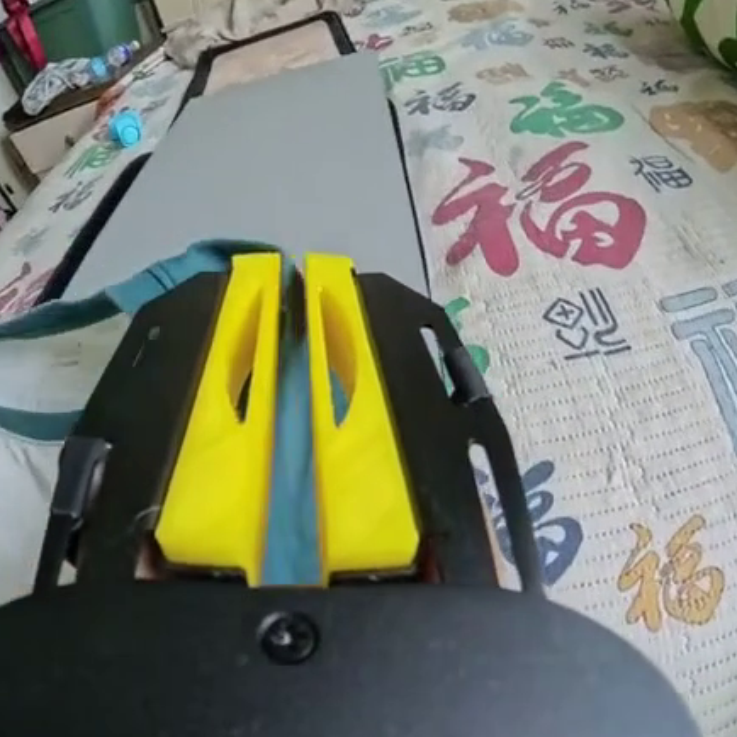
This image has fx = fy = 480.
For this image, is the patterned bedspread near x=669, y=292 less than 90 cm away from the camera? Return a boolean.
True
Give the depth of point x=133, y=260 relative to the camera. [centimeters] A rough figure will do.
The camera is 69 cm from point x=133, y=260.
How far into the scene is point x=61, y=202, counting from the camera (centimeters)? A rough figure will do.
It's roughly 96 cm from the lens.
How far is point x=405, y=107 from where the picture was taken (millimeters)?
850 mm, roughly.
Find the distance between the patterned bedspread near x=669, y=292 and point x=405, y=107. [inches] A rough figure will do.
approx 25 in
